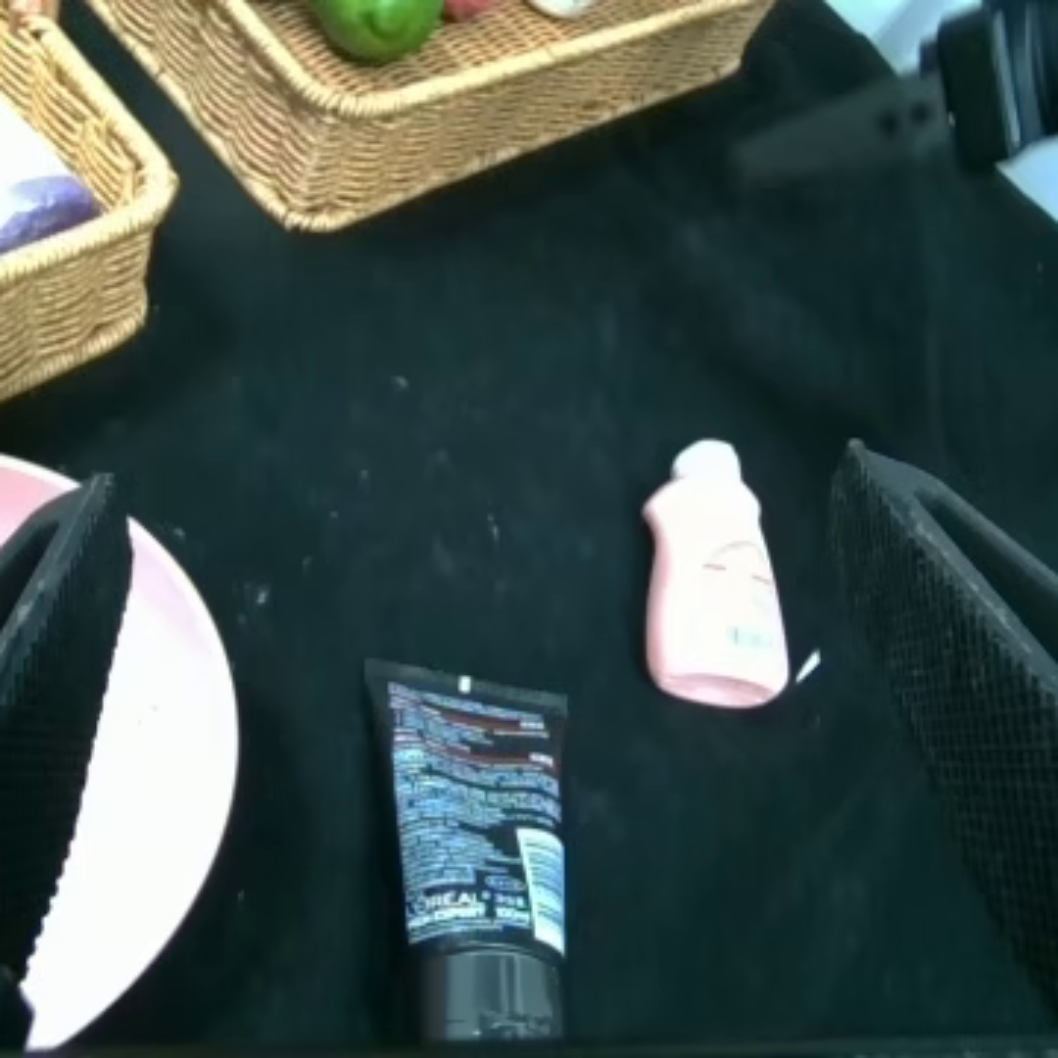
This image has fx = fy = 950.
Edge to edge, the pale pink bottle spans 1.9 inches.
